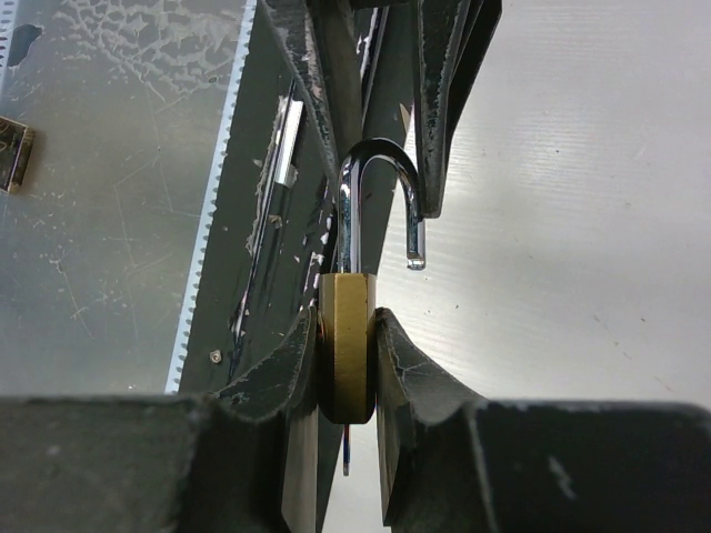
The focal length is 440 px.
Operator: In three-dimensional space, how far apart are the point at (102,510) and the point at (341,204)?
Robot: 10.0 centimetres
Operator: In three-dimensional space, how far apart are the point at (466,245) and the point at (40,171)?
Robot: 46.9 centimetres
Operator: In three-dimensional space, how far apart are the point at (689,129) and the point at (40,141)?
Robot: 59.6 centimetres
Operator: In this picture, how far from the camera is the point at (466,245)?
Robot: 30.1 centimetres
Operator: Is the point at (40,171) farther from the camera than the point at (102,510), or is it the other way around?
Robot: the point at (40,171)
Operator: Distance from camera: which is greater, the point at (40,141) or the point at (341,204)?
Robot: the point at (40,141)
